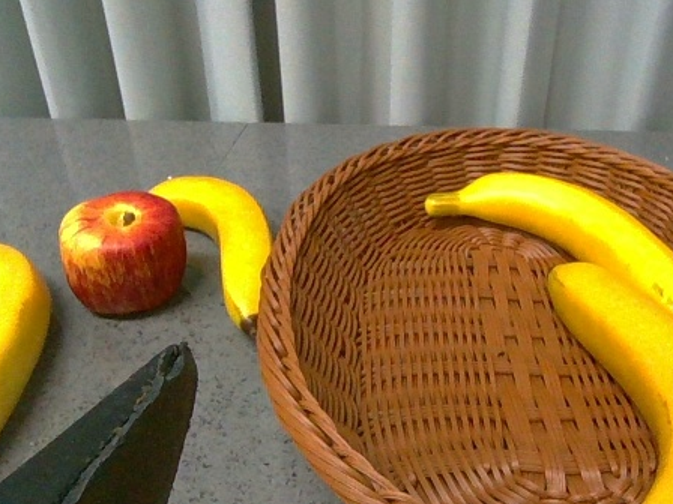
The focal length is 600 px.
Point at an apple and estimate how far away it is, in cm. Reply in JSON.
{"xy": [120, 237], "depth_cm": 33.8}
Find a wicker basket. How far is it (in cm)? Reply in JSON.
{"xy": [431, 386], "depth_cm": 29.5}
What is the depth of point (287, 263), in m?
0.30
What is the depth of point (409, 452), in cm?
26.1
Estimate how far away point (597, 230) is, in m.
0.36
